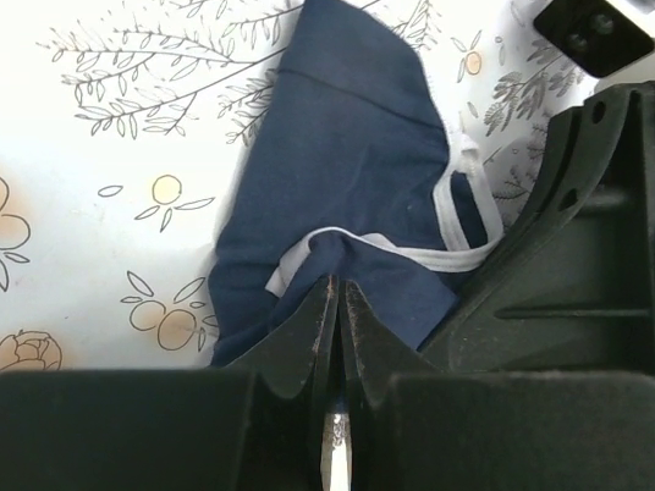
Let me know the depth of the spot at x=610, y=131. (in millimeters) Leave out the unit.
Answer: 153
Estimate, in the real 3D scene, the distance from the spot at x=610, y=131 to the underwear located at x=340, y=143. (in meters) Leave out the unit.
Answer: 0.09
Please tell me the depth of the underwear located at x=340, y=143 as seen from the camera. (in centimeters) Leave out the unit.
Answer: 16
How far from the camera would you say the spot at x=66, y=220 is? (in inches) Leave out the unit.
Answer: 5
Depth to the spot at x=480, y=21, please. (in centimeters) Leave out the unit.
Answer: 19
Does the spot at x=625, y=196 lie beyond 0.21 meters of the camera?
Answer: No.
